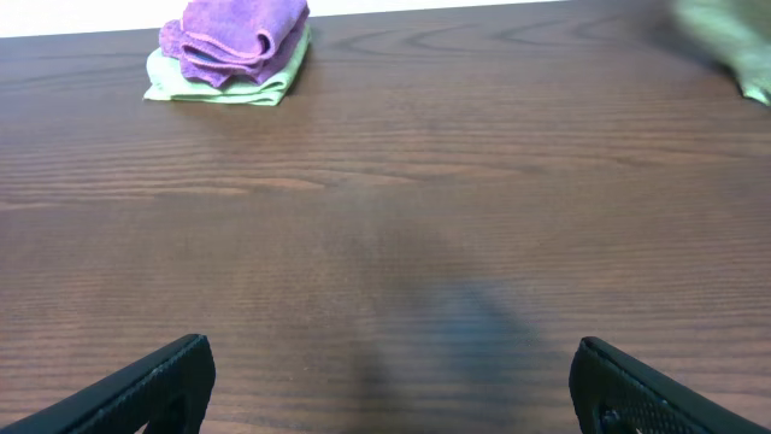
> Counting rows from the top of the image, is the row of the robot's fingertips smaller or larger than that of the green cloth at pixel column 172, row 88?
larger
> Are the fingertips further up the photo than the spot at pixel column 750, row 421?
yes
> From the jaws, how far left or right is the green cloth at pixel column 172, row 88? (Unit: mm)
221 millimeters to the left
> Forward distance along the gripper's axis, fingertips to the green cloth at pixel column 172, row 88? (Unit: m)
0.348 meters
